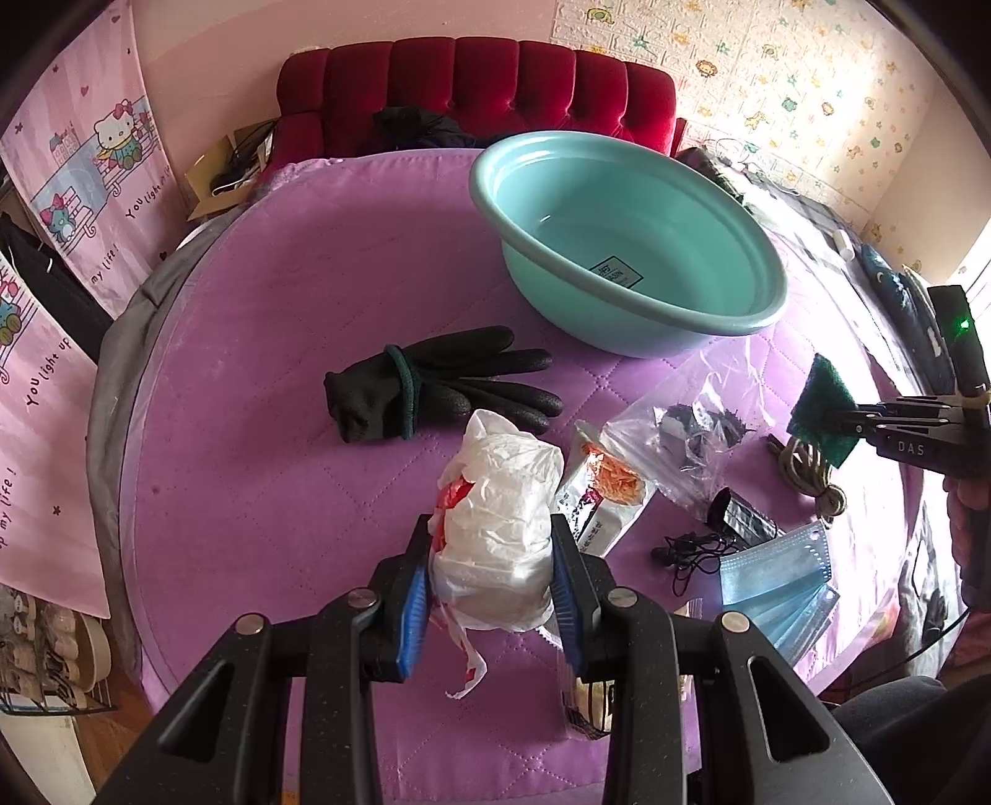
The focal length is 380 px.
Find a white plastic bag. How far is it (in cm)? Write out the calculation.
Position in the image: (490, 524)
Edge pixels: (432, 550), (551, 560)
Size in pixels = sqrt((551 - 432)^2 + (560 - 550)^2) = 119 px
Real size ≈ 3.2 cm
Distance from the camera = focal length * real size / size in pixels = 380 * 3.2 / 119 = 10.2 cm
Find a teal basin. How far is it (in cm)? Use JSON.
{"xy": [624, 247], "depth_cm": 34.6}
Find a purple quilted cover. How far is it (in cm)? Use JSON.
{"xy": [249, 509], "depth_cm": 21.1}
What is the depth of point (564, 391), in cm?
27.1
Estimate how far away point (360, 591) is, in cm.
7.9
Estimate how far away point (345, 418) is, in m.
0.196
